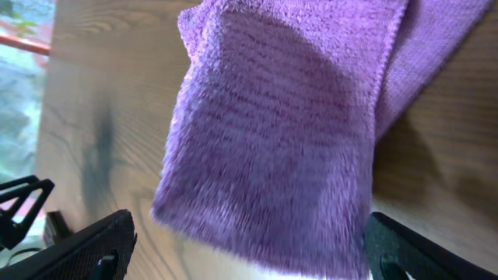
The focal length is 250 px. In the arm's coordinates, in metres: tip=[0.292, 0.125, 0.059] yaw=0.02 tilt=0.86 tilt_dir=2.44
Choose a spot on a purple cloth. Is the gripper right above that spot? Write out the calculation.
Purple cloth: pixel (296, 89)
Going straight down, the gripper lands at: (251, 229)
Offset right in the image ~ 0.001 m
Offset up in the image ~ 0.062 m
Image right, in the arm's axes = (cos(yaw), sin(yaw)) = (cos(0.02), sin(0.02)) = (1.000, 0.020)
Image up, in the arm's axes = (-sin(yaw), cos(yaw)) = (-0.020, 1.000)
Move = offset right * image right + offset up * image up = 0.001 * (1.000, 0.020) + 0.062 * (-0.020, 1.000) = (0.000, 0.062) m
Target = tip + move = (0.292, 0.125) + (0.000, 0.062) = (0.292, 0.187) m
Length of the move = sqrt(0.000**2 + 0.062**2) = 0.062 m
Lined up (within 0.02 m)? 0.062 >= 0.02, so no
